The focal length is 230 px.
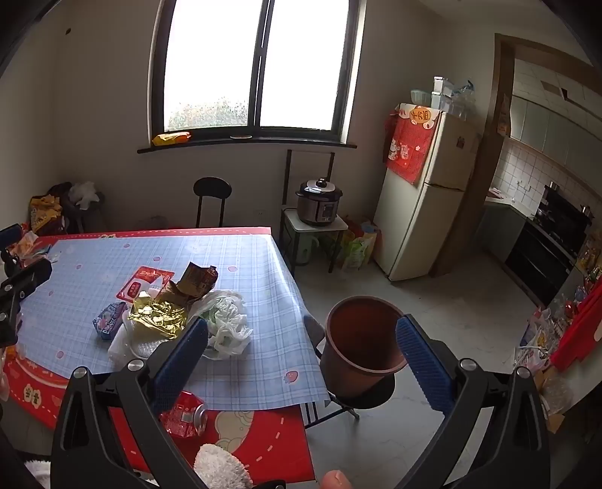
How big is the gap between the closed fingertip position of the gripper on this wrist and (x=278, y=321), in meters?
0.407

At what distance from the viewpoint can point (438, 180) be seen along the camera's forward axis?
1300 millimetres

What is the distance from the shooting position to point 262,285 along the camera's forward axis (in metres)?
0.624

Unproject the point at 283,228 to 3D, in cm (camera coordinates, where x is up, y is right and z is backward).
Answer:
(17.3, -12.9, -188.5)

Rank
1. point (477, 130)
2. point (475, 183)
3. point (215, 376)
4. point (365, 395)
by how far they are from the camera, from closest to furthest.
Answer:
1. point (215, 376)
2. point (365, 395)
3. point (477, 130)
4. point (475, 183)

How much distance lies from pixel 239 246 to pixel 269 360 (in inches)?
16.76

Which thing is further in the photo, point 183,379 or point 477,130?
point 477,130

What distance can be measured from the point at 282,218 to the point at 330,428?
58.95 inches

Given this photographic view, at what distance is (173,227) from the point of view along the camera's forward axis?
1568 millimetres

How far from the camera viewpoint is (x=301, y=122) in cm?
159.0

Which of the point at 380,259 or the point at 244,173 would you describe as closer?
the point at 244,173

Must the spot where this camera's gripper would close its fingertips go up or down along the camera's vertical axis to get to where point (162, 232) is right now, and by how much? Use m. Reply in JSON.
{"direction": "up", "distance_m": 0.105}

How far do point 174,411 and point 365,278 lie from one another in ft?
5.575

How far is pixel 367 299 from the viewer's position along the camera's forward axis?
0.663 meters

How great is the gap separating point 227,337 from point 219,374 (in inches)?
3.77

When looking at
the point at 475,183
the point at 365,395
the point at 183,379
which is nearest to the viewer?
the point at 183,379

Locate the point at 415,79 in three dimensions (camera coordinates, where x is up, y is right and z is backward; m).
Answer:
(1.436, 0.975, -1.370)

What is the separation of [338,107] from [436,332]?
1870 mm

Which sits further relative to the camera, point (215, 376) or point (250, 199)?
point (250, 199)

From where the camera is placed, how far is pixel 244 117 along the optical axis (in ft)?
4.667

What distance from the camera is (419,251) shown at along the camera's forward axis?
1.662m

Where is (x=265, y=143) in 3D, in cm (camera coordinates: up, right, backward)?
(72.3, -23.2, -143.8)

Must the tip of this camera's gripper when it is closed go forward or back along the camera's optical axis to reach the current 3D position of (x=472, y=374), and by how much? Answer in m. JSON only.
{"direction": "back", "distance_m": 0.072}

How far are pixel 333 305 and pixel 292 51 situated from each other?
185.1 cm

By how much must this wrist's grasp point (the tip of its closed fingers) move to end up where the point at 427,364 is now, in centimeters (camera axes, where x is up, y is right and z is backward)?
(-1.2, 5.3, 5.1)

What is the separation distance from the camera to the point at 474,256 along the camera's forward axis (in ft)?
7.611

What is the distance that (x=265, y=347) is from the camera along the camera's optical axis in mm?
464
